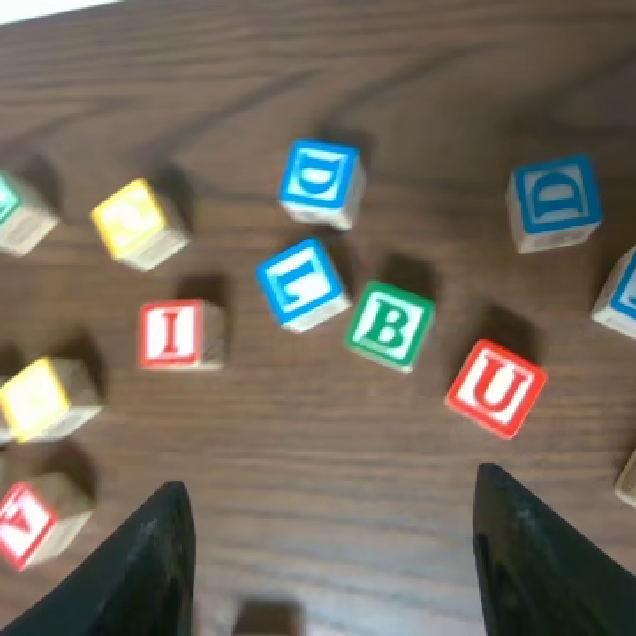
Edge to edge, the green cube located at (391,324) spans 0.03m.
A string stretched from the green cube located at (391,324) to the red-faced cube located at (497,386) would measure 0.05m.
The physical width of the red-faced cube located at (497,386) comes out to 0.03m.
